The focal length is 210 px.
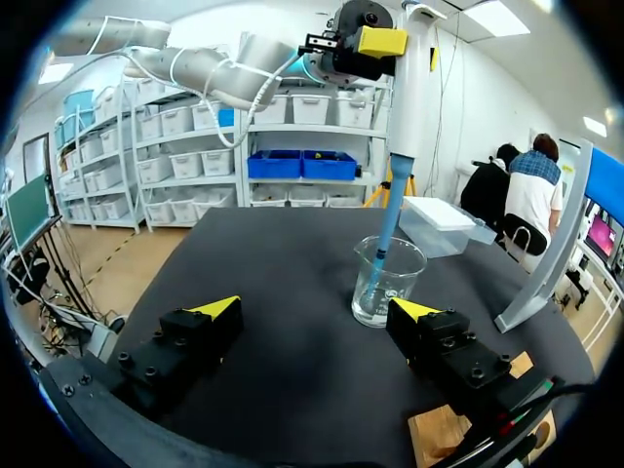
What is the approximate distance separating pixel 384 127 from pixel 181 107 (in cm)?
186.0

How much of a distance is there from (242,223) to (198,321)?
13.54 inches

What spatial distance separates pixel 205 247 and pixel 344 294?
0.784ft

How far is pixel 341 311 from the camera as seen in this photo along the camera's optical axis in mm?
217

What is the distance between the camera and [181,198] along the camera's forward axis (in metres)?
1.69

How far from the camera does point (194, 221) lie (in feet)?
5.56

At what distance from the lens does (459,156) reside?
205.0cm

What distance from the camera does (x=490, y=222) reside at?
3.348 ft

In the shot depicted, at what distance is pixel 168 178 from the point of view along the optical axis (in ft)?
5.16

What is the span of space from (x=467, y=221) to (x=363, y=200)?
1.82m

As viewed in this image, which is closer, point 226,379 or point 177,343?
point 177,343

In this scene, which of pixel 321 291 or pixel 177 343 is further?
pixel 321 291

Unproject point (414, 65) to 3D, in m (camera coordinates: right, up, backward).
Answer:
(0.069, 0.113, -0.097)

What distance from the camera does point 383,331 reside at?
190 millimetres

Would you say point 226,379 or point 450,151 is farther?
point 450,151

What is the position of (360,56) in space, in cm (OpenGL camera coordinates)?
(4.6, 17.9, -15.5)

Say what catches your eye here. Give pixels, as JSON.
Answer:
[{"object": "beaker", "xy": [389, 283]}, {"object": "wooden block", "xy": [444, 429]}]

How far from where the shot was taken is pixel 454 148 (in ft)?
6.58
